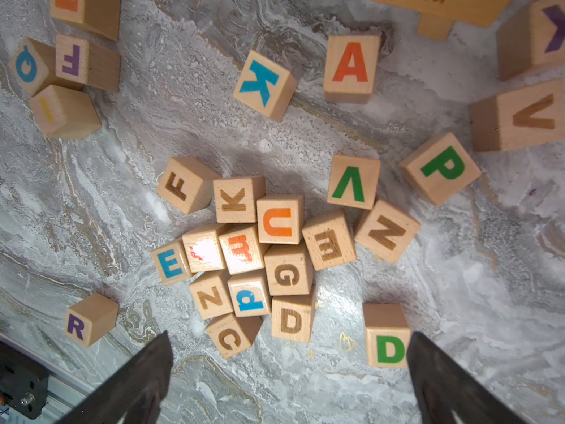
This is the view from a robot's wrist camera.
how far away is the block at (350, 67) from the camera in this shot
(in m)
0.142 m

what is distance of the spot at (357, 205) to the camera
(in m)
0.155 m

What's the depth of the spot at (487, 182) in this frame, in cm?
16.3 cm

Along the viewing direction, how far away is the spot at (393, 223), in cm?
15.2 cm

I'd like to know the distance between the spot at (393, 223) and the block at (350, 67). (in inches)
3.6 in

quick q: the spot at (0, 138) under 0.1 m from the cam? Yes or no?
No

